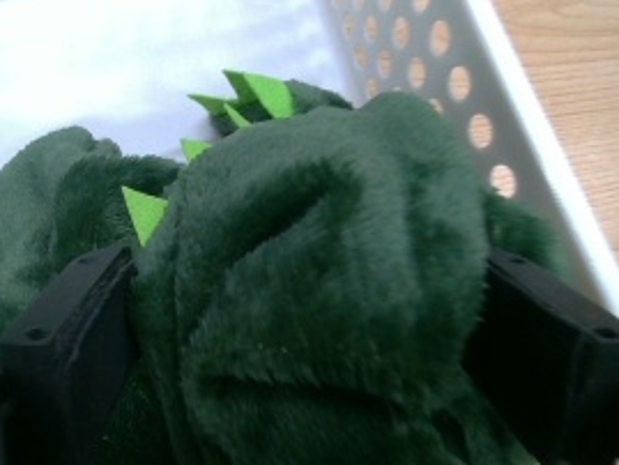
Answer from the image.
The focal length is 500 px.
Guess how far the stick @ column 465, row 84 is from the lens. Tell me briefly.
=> I can't find the stick in this picture.
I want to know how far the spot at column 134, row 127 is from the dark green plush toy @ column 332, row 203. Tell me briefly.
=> 5 in
